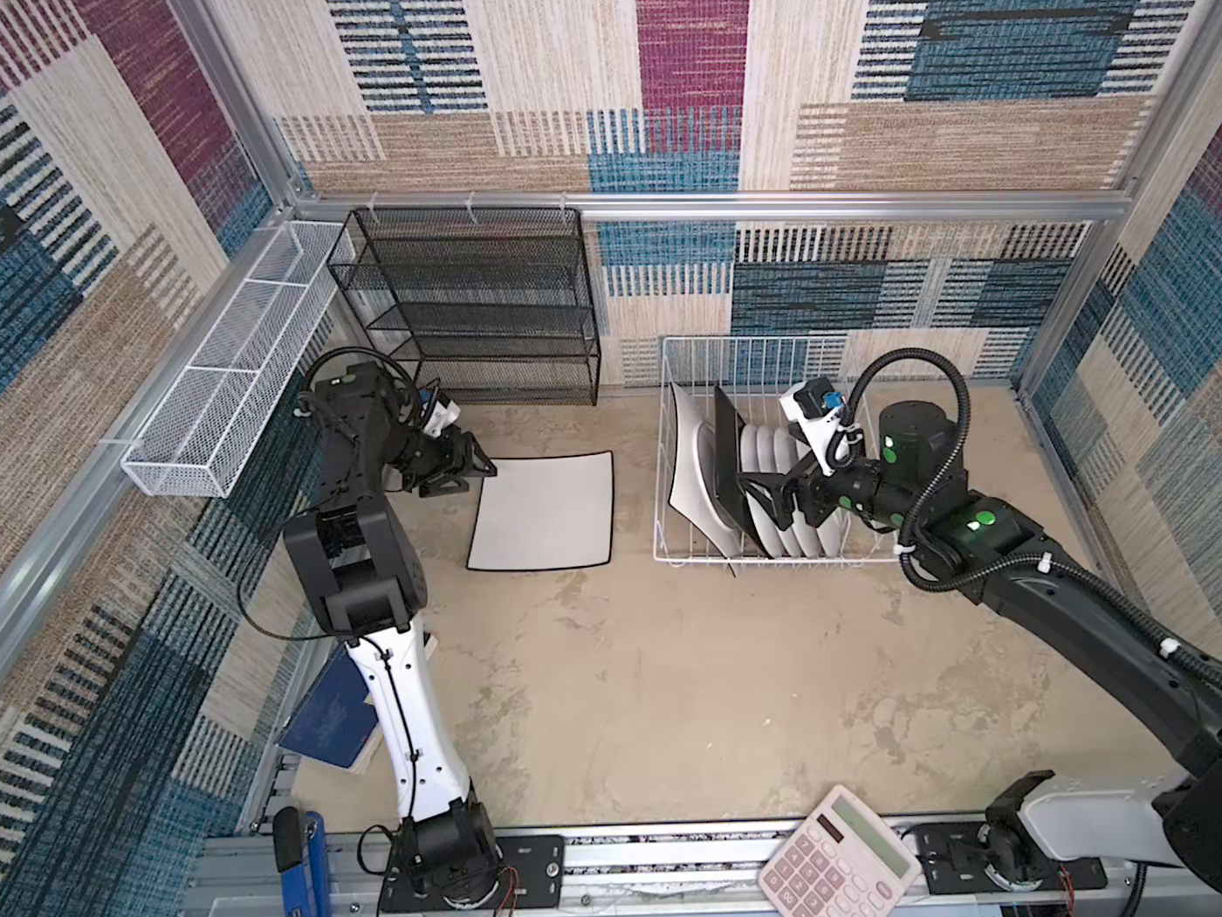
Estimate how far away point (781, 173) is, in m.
0.949
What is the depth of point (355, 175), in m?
0.931
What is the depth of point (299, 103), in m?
0.853
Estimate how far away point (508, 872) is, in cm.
74.4
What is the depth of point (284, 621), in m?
0.926
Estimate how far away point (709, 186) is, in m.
0.960
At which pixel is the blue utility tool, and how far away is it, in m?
(299, 837), 0.744 m
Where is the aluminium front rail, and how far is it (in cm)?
(668, 892), 73.9 cm
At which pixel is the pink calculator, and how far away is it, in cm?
(840, 877), 72.4 cm
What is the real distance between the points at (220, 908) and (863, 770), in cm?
74.8
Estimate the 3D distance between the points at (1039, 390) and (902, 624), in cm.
58.7
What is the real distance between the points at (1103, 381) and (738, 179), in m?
0.655
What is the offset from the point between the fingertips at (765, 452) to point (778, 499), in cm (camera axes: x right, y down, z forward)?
0.2, 4.6, -9.3
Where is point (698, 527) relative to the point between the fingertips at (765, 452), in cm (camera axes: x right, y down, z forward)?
-7.4, 9.5, 9.6
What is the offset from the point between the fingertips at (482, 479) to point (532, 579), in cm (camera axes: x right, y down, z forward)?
7.3, 15.0, 0.3
